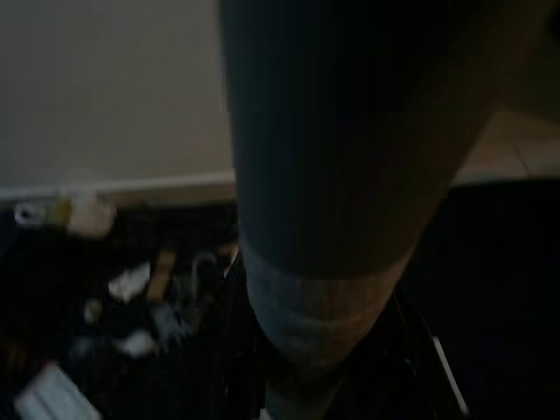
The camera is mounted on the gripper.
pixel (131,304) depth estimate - 793mm
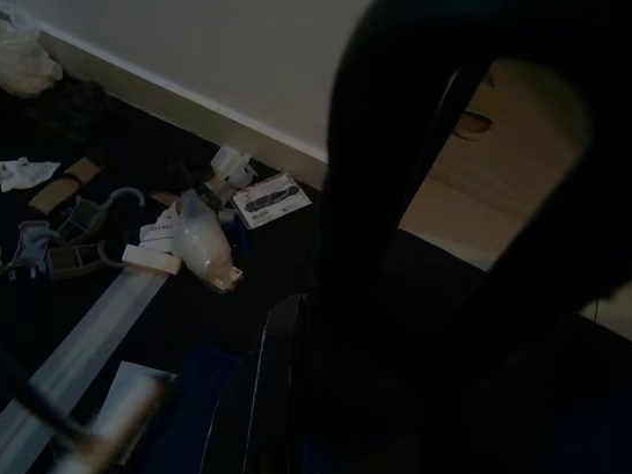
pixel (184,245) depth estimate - 699mm
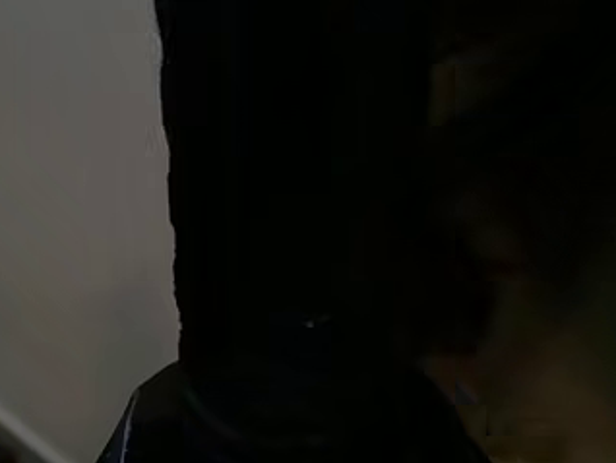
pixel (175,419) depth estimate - 79mm
